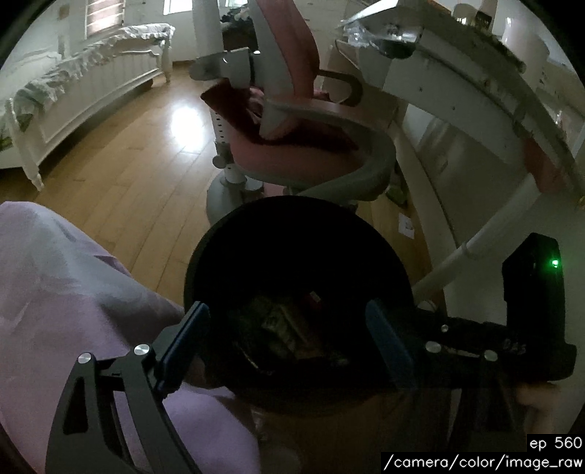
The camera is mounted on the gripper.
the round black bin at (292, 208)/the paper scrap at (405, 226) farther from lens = The paper scrap.
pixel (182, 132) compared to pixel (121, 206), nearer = Pixel (121, 206).
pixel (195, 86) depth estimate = 169 centimetres.
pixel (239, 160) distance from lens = 51 centimetres.
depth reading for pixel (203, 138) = 117 centimetres.
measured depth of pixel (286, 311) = 45 centimetres.
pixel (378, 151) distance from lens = 35 centimetres.
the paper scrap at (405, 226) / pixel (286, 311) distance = 86 centimetres.
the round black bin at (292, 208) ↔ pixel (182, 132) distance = 128 centimetres.
